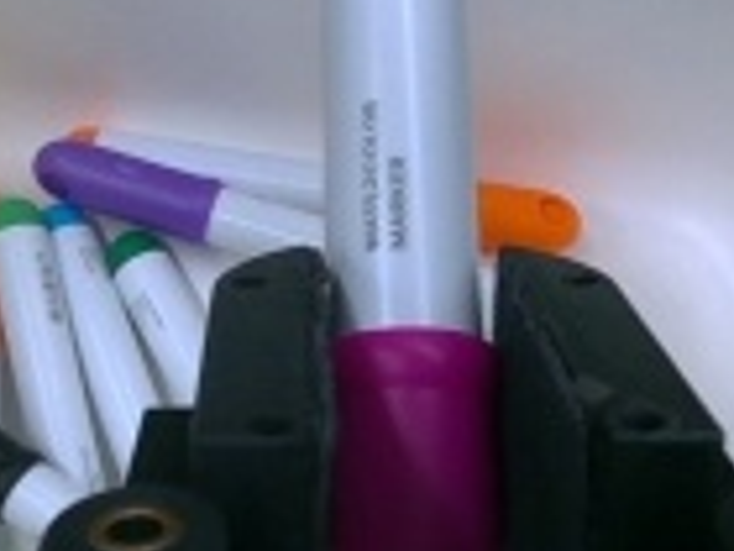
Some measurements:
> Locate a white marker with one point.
(395, 81)
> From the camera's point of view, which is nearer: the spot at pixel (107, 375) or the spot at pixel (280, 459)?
spot at pixel (280, 459)
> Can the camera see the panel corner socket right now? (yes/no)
no
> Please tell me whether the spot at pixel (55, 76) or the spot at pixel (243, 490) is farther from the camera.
spot at pixel (55, 76)
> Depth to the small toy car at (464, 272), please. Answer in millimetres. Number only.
not in the image
